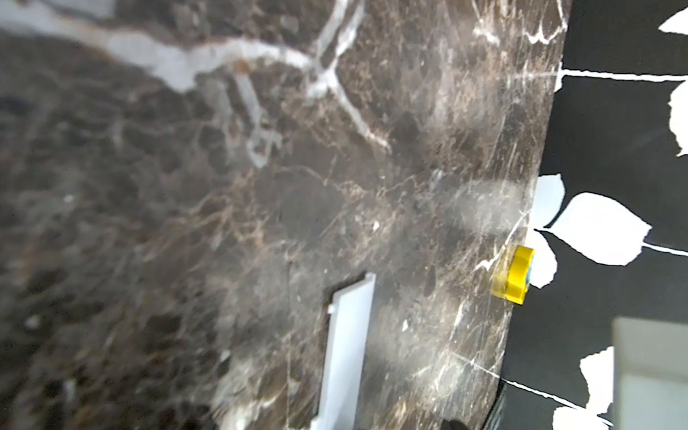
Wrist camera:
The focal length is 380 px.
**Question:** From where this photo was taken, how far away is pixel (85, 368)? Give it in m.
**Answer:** Around 0.066 m.

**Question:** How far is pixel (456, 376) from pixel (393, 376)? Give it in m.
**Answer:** It comes to 0.140 m.

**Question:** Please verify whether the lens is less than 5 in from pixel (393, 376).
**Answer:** no

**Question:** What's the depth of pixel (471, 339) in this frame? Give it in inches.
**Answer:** About 12.9 in.

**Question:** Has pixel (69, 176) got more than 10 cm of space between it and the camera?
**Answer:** no

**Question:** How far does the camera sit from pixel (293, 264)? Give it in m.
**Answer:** The depth is 0.109 m.

